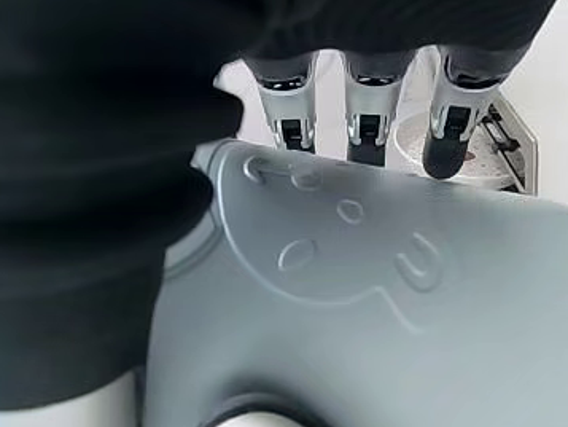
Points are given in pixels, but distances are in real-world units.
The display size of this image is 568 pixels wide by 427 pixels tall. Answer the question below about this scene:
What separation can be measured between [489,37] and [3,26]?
0.234 feet

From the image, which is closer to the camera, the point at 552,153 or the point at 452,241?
the point at 452,241

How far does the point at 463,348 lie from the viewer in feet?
0.354

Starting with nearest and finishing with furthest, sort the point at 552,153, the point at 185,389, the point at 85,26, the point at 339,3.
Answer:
the point at 85,26 < the point at 339,3 < the point at 185,389 < the point at 552,153

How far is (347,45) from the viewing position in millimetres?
85

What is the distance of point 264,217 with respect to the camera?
0.108 meters

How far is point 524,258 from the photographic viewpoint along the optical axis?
107 mm

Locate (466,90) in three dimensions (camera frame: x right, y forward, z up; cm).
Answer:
(4.8, 13.0, 3.2)

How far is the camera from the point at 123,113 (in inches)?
2.20

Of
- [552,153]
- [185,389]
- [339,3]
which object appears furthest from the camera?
[552,153]

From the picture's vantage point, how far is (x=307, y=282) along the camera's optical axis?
107mm

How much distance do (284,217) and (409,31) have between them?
0.150 ft

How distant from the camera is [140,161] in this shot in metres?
0.060

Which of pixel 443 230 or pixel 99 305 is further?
pixel 443 230

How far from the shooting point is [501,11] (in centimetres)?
7.9

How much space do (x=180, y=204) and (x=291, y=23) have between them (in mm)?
32

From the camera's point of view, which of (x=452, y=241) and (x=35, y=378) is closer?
(x=35, y=378)

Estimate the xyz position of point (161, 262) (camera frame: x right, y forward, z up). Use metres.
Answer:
(-0.018, 0.075, -0.007)

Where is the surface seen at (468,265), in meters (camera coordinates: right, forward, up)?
(0.042, 0.110, -0.012)

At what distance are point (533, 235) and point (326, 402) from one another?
2.31 inches

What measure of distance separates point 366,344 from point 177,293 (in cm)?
4.2

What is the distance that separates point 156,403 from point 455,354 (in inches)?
2.54

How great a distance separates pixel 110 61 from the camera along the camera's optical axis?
0.054m
